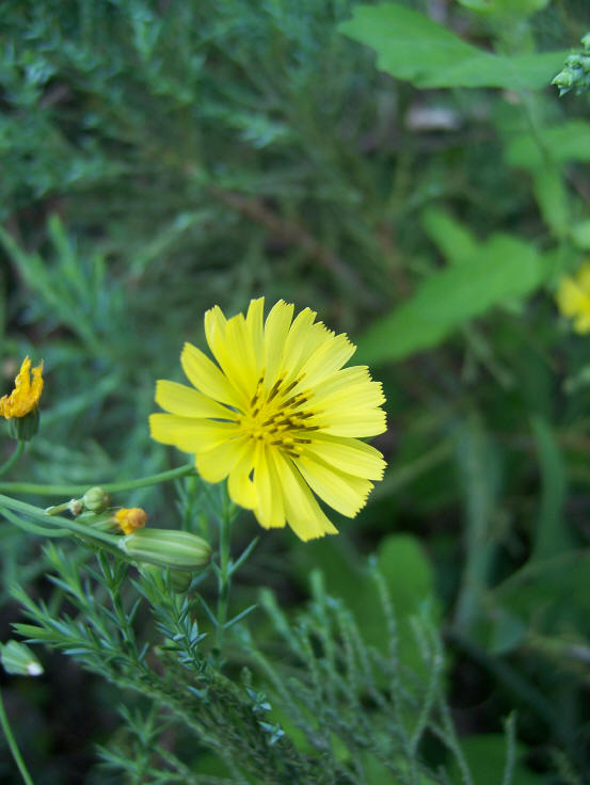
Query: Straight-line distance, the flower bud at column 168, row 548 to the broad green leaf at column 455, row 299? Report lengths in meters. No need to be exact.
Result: Approx. 0.07 meters
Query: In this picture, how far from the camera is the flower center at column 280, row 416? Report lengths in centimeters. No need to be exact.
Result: Approx. 11 centimeters
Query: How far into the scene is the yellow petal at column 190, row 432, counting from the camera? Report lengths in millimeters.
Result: Approx. 100 millimeters
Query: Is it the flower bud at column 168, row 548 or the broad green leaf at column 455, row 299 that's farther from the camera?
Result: The broad green leaf
